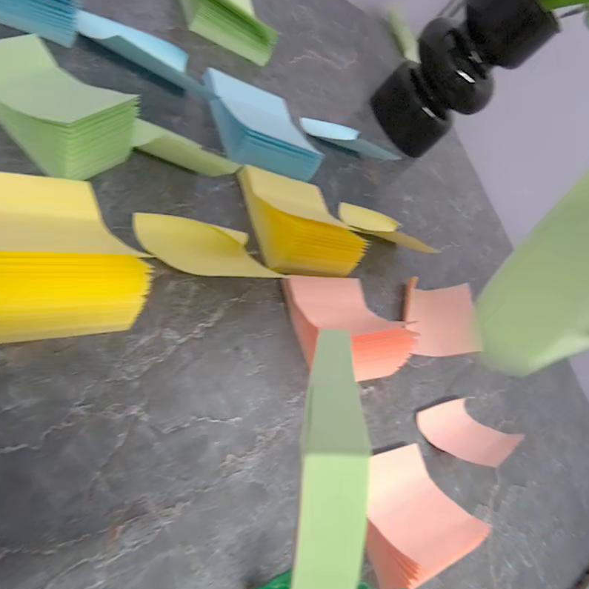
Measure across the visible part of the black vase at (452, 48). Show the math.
Physical span ~ 9.3 cm
Endpoints: (428, 24), (493, 88)
Span in pixels = sqrt((493 - 428)**2 + (88 - 24)**2) = 91 px
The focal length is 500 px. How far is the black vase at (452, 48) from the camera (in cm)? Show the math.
Distance = focal length * physical span / span in pixels = 500 * 9.3 / 91 = 51.1 cm
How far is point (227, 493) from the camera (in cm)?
25.1
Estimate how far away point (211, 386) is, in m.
0.271
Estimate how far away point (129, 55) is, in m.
0.327
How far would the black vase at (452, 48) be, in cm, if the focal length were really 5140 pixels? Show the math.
Distance = focal length * physical span / span in pixels = 5140 * 9.3 / 91 = 525.3 cm
